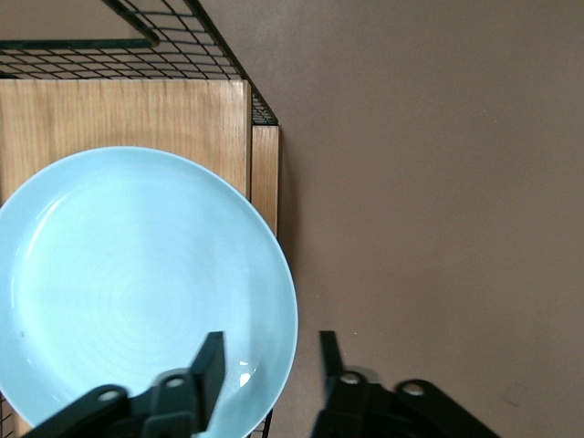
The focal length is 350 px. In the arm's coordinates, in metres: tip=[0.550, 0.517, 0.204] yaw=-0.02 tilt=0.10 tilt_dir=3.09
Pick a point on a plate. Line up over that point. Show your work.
Plate: at (134, 255)
Where the gripper would land: (279, 321)
Gap right in the picture: about -0.086 m
Gap up in the picture: about 0.035 m
Picture right, in the arm's axes = (cos(yaw), sin(yaw)) = (cos(-0.02), sin(-0.02)) = (1.000, -0.020)
Picture up, in the arm's axes = (-sin(yaw), cos(yaw)) = (0.020, 1.000)
Move = gap right * picture right + gap up * picture up = -0.086 * (1.000, -0.020) + 0.035 * (0.020, 1.000) = (-0.085, 0.037) m
Goal = tip + move = (0.550, 0.517) + (-0.085, 0.037) = (0.465, 0.554) m
Distance to move = sqrt((-0.085)^2 + 0.037^2) = 0.093 m
Lined up to begin with (within 0.02 m)? 0.093 >= 0.02, so no
